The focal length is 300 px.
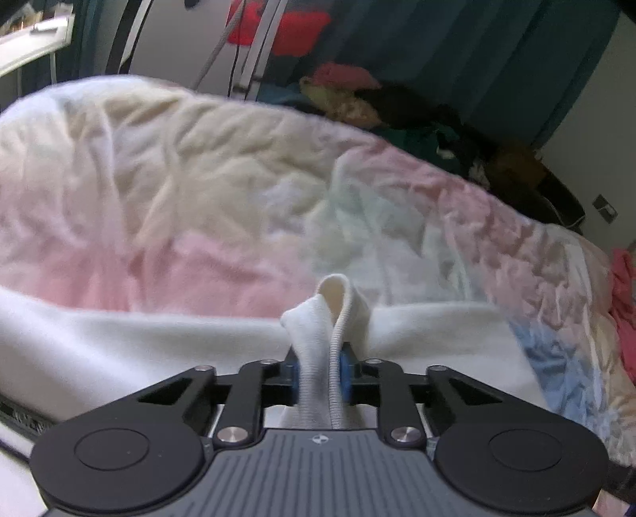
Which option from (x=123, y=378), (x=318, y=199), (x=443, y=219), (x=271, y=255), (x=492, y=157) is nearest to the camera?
(x=123, y=378)

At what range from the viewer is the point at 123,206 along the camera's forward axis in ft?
0.68

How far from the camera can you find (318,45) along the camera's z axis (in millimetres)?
1106

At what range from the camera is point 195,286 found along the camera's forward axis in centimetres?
19.5

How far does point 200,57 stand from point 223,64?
0.48 meters

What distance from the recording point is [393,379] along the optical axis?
3.48 inches

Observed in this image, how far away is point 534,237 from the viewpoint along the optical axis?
0.49 meters

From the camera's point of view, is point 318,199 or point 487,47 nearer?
point 318,199

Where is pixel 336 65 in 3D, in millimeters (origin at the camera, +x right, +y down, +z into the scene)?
(74, -925, 1073)

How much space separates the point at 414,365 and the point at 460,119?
1685 mm

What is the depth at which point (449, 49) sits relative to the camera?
3.569 feet

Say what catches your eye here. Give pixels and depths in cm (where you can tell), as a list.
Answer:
- dark zipper strip [24,417]
- white garment [119,350]: 13.0 cm

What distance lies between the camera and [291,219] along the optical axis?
28.2 cm

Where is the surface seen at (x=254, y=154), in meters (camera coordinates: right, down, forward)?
(-0.075, -0.139, 0.318)

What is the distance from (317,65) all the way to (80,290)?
1444mm

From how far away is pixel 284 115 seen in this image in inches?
15.10

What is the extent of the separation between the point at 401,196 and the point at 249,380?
0.34 metres

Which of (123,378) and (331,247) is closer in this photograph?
(123,378)
